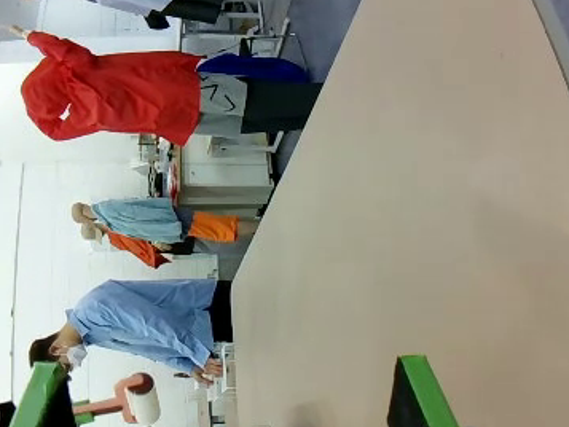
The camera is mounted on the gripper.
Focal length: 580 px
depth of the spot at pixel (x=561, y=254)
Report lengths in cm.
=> 26 centimetres.
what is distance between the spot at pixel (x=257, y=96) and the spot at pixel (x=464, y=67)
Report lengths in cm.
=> 221 centimetres.
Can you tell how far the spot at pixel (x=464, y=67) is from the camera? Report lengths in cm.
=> 34 centimetres.
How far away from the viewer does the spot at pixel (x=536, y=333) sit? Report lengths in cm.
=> 28 centimetres.
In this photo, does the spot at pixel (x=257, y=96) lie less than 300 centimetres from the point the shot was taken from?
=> Yep.
